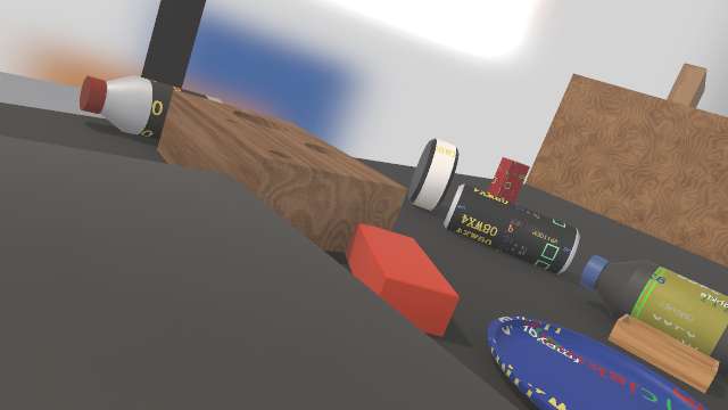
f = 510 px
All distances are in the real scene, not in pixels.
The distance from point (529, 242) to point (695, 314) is 16.4 cm.
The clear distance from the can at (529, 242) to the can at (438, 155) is 1.6 cm.
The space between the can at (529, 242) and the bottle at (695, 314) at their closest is 3.8 cm.
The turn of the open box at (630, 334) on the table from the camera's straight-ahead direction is 55°.
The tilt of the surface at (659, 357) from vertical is 0°.
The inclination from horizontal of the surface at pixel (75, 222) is 0°.
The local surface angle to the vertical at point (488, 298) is 90°.
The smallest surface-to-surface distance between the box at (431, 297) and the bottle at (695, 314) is 19.0 cm.
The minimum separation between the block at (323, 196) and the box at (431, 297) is 0.5 cm.
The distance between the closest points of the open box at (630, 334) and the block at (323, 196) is 18.4 cm.
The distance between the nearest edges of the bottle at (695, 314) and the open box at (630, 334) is 0.7 cm.
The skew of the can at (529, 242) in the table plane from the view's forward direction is 81°.
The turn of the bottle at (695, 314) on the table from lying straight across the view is 42°.
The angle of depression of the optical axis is 12°.
